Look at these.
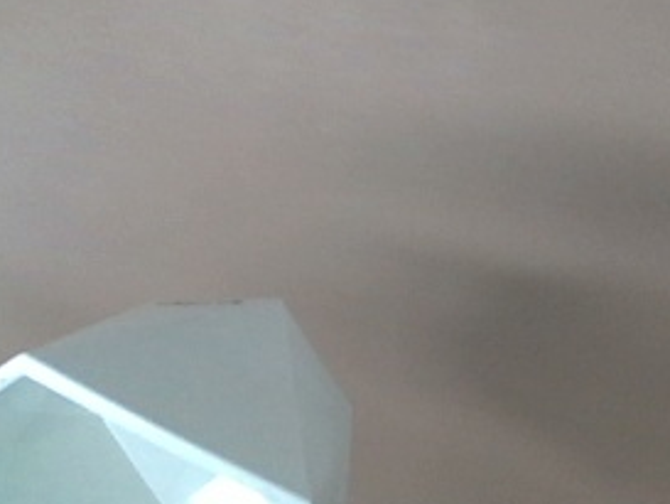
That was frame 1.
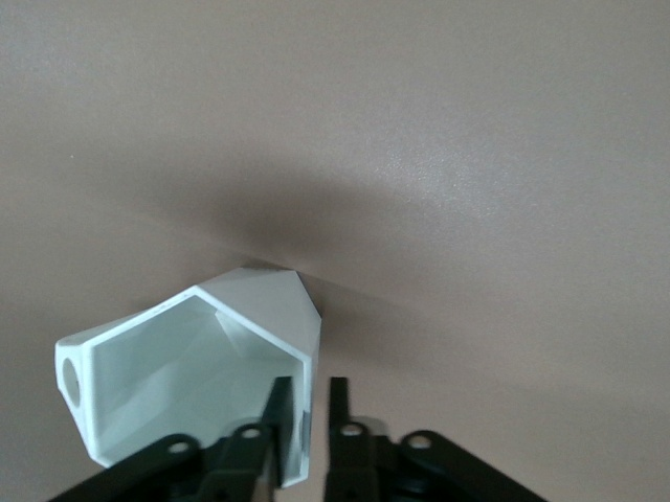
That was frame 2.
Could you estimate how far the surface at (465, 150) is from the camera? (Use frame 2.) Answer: 21.2 centimetres.
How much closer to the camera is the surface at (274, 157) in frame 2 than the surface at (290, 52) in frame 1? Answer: 27.8 centimetres.
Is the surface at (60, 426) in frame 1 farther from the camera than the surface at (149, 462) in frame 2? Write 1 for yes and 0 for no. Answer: 1
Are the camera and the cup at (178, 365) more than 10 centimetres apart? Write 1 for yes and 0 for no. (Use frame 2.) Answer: 1
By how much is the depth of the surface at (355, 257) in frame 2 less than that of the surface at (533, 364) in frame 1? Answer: 19.9 centimetres.
